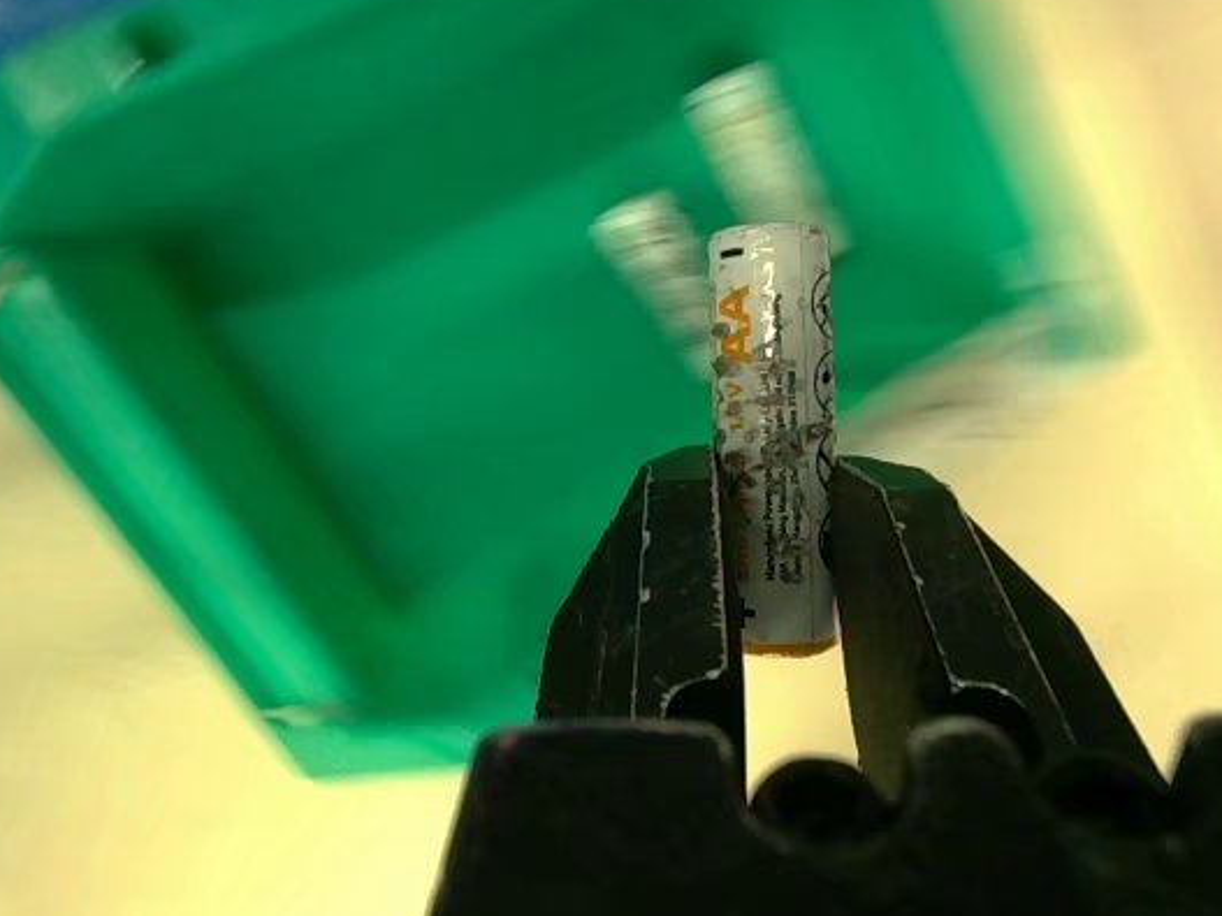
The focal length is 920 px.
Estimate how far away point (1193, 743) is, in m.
0.061
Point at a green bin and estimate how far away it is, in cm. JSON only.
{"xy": [328, 441], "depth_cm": 19.7}
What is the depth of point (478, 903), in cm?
4.9
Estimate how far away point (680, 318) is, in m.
0.215
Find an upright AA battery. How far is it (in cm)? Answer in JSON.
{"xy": [766, 432], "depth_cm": 10.0}
